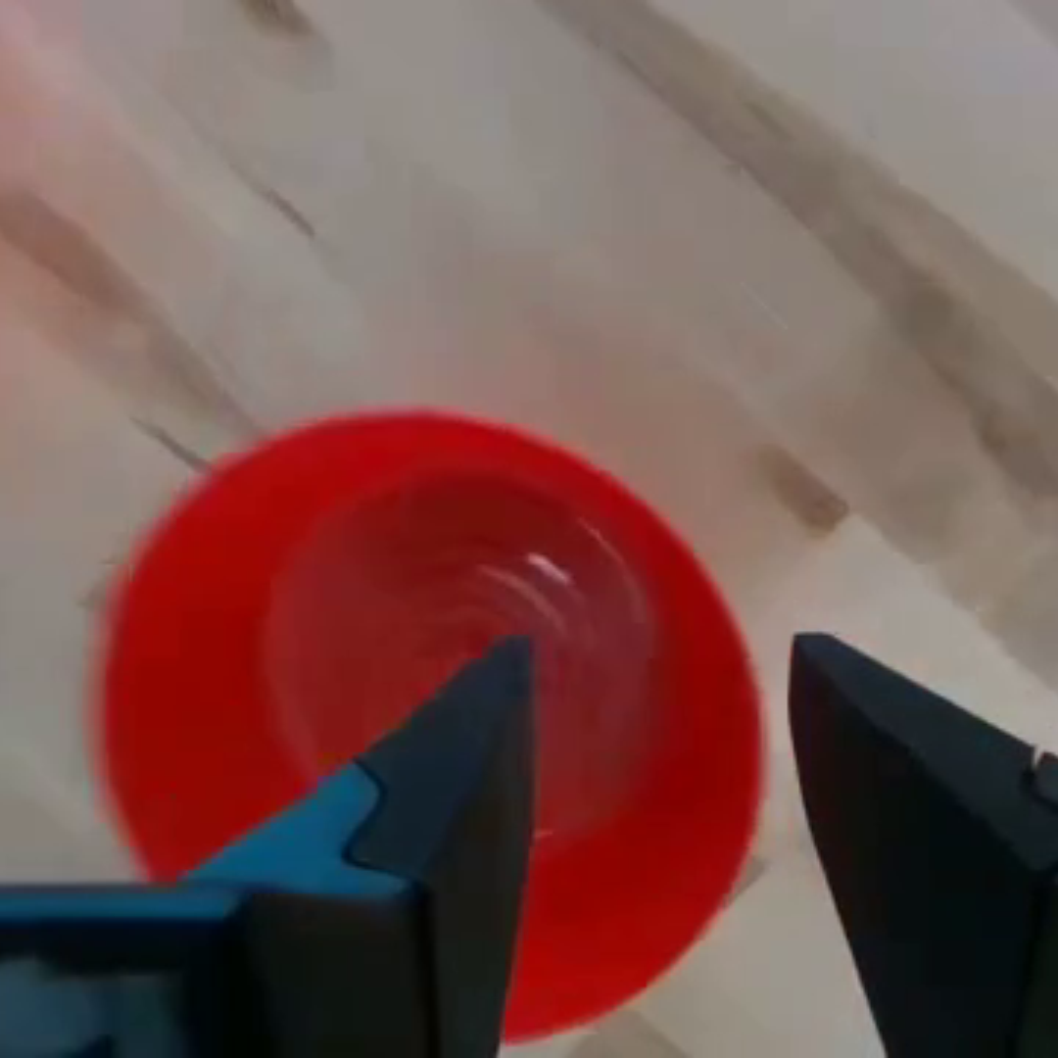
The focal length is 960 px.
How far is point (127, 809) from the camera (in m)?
0.171
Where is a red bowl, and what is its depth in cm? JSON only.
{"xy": [257, 598], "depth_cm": 19.5}
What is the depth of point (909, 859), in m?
0.080
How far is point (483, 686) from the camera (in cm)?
9.1
